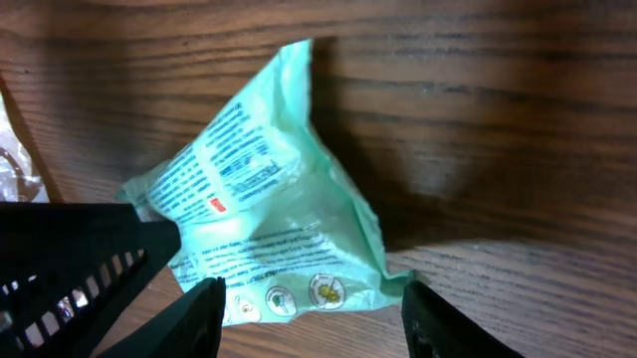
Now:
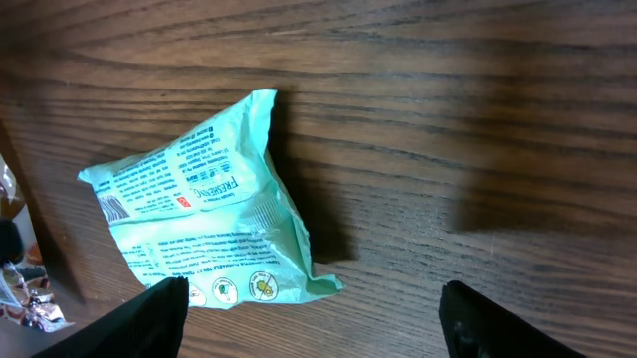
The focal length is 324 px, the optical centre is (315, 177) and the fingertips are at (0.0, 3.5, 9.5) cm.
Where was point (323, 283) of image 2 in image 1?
[403, 281]
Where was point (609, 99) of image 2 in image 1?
out of view
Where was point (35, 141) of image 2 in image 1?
[47, 114]
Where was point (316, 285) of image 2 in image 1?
[393, 284]
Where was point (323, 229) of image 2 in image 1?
[390, 200]
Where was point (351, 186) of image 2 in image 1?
[427, 144]
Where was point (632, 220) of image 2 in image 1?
out of view
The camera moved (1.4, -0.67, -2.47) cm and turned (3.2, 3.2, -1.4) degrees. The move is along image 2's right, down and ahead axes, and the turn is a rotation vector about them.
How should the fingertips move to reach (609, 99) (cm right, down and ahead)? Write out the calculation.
Same point in image 1: out of view, so can't triangulate
Depth ≈ 8.1 cm
Right of the camera = (x - centre x) · depth / focal length = (609 - 315) · 8.1 / 324 = 7.4 cm
Down from the camera = (y - centre y) · depth / focal length = (99 - 177) · 8.1 / 324 = -1.9 cm
From the fingertips = (right, down, depth) - fingertips = (7.4, -1.9, 8.1) - (0.0, 3.5, 9.5) = (7.4, -5.4, -1.4) cm
Would the fingertips close on that exact spot? no
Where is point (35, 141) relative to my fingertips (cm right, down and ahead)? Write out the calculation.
Same point in image 1: (47, 114)
Lens distortion: small
With the camera's turn undone = (47, 114) rotated by (-3.2, -3.2, 1.4) degrees = (19, 123)
Disparity in y = 123 - 141 = -18 px
Pixels from centre = 123 - 177 = -54 px
Depth = (focal length · move down - pixels from centre · move ahead) / disparity = (324 · (-0.67) - (-54) · (-2.47)) / (-18) = (-217.08 - 133.38) / (-18) = -350.46 / (-18) = 19.5 cm
Right of the camera ≈ -17.1 cm
Down from the camera ≈ -2.2 cm
From the fingertips = (right, down, depth) - fingertips = (-17.1, -2.2, 19.5) - (0.0, 3.5, 9.5) = (-17.1, -5.7, 10.0) cm
Would the fingertips close on that exact spot? no
